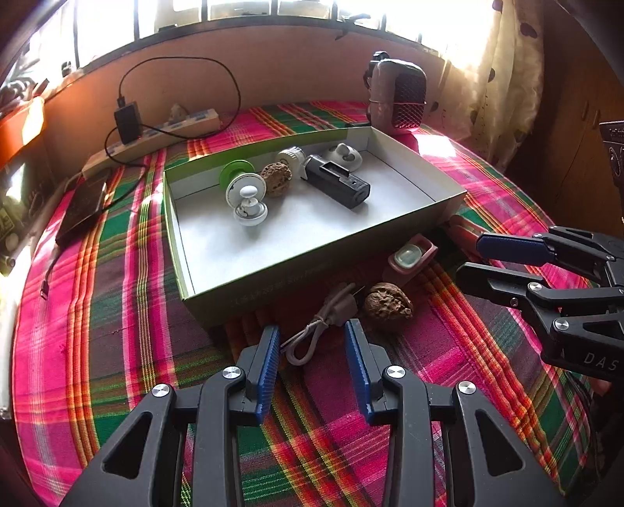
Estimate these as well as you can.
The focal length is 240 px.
The plaid cloth at (117,312) has a depth from the camera of 12.8 cm.
Measured from the camera, the box at (273,268) is 11.8 cm away.
The additional distance from the camera to pixel (406,203), beyond pixel (127,334), is 9.5 cm.
The actual distance between the walnut at (388,305) and pixel (511,197) is close to 33.0 cm.
The distance from the plaid cloth at (117,312) to pixel (240,248) is 10.7 cm.
The actual distance between pixel (473,204) and the box at (273,268) is close to 25.3 cm.
